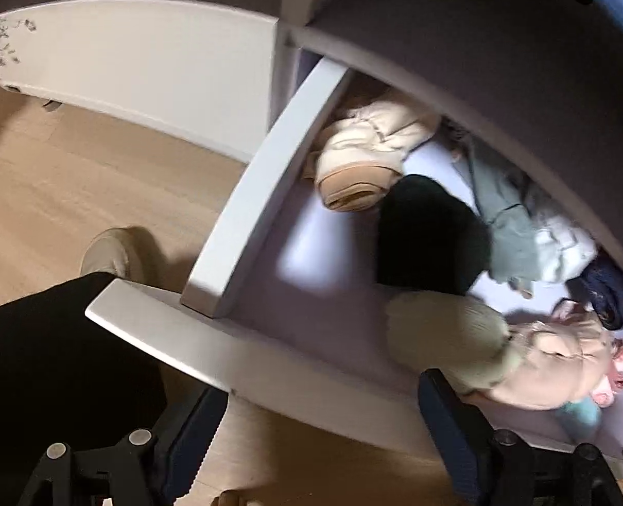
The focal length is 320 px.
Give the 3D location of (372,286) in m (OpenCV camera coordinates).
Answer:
(0.045, 0.025, 0.232)

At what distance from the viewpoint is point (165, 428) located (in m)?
0.068

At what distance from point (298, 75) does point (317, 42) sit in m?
0.037

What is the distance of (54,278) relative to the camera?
0.380 metres

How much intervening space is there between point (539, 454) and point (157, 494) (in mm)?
96

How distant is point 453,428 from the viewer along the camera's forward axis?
0.071 m

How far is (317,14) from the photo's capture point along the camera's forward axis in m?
0.162

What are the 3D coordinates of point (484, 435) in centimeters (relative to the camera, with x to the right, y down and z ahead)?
(4.5, 4.7, 6.4)

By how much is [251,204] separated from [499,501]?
0.495 feet

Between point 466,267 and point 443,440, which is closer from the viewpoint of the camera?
point 443,440

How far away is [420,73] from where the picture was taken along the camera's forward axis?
0.164 meters

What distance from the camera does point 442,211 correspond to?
8.39 inches

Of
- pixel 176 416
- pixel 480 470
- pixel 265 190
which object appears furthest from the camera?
pixel 265 190

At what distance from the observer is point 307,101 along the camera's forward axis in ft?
0.568

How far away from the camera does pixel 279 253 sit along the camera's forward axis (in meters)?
0.227

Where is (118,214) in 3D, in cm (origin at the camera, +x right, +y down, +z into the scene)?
(-28.7, -6.2, 41.0)

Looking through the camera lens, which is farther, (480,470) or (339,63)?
(339,63)

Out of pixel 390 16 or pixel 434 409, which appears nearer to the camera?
pixel 434 409

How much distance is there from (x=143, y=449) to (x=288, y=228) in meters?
0.187

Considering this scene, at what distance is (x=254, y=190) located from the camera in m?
0.156

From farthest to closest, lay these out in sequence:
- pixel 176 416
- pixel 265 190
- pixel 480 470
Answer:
pixel 265 190, pixel 176 416, pixel 480 470

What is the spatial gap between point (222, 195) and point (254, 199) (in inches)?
11.85

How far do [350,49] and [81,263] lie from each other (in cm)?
45.3
